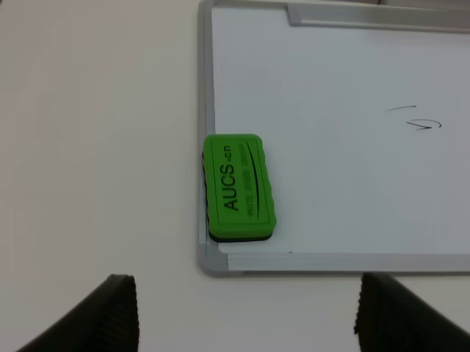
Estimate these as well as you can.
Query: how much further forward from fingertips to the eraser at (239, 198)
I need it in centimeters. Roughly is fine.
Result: 24 centimeters
